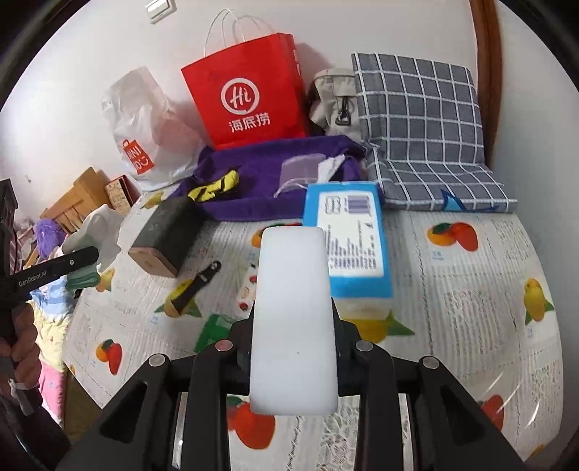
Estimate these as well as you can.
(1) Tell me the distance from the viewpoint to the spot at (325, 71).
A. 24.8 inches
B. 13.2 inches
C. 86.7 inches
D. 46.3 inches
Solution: B
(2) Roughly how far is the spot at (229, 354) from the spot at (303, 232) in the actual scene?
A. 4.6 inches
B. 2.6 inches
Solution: B
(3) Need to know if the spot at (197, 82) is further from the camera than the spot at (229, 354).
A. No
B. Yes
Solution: B
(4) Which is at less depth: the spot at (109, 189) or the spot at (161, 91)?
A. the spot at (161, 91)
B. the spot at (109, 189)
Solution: A
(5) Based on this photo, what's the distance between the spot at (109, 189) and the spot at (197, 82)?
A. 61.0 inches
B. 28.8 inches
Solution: B
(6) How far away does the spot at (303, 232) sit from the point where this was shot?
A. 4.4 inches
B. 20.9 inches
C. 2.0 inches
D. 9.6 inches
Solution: A
